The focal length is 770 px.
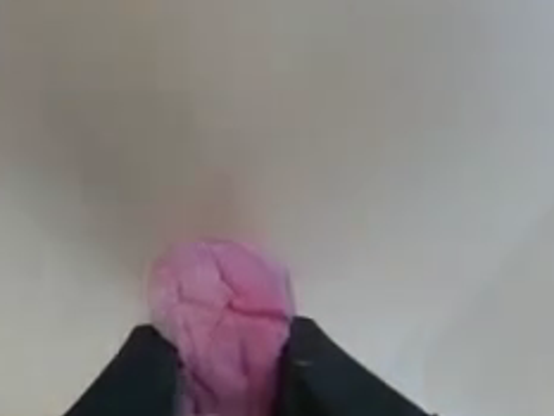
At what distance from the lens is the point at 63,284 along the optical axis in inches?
4.33

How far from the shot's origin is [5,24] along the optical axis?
9.2cm

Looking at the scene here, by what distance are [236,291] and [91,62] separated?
0.035 metres

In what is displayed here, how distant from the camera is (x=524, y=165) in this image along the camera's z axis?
116mm

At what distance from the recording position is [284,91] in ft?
0.342

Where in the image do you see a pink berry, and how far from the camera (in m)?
(219, 338), 0.095 m

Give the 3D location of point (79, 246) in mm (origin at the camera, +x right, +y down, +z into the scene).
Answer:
(-28, 5, 108)

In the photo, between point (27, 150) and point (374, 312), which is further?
point (374, 312)

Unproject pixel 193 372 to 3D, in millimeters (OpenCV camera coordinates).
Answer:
(-10, 20, 92)

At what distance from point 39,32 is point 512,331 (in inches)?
3.40

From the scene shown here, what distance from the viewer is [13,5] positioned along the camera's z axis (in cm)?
9.1

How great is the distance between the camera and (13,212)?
0.103m

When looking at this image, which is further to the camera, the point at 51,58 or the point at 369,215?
the point at 369,215

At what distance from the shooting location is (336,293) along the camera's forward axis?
12.0 centimetres

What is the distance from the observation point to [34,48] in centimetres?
9.4
